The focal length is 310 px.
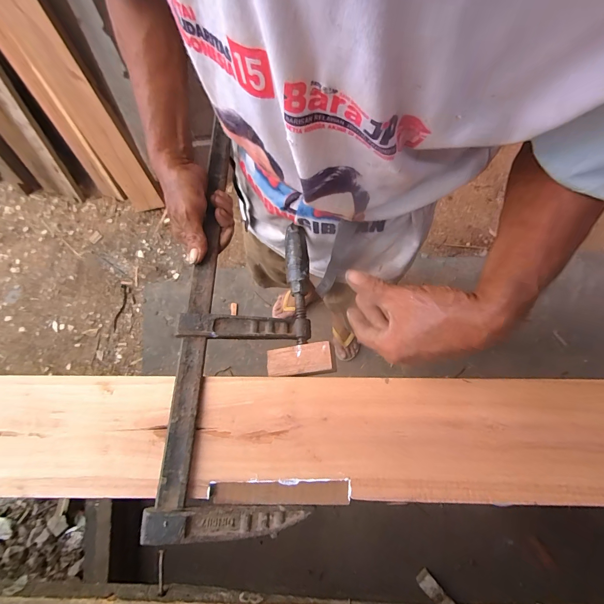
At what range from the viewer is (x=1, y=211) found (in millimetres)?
1423

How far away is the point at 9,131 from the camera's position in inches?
45.11

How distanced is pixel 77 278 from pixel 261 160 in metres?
1.38

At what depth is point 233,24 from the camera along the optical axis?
0.611 ft

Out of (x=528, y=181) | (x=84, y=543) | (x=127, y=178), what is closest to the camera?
(x=528, y=181)

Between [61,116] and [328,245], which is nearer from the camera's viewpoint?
[328,245]

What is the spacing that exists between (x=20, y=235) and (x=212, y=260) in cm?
153.6

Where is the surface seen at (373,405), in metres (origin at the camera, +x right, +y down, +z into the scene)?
(0.082, 0.118, 0.359)

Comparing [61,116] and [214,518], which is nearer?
[214,518]

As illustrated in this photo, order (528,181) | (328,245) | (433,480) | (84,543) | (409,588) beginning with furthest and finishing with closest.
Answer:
(84,543), (409,588), (328,245), (433,480), (528,181)

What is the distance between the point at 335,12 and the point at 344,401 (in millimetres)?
331

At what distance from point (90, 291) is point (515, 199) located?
1.50m

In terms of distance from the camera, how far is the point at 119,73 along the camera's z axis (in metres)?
1.05

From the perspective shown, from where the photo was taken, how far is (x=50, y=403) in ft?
1.19

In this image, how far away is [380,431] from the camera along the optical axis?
0.35 metres

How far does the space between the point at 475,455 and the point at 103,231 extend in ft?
5.21

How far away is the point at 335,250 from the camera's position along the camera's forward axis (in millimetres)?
447

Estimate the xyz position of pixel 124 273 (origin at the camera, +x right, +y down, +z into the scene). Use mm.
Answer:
(-760, -123, 1346)

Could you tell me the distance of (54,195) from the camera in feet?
4.59

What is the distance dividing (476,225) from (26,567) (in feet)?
6.59

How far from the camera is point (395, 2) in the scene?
139 millimetres

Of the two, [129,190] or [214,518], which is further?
[129,190]

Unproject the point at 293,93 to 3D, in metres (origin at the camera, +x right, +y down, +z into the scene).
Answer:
(-0.005, -0.131, 0.197)
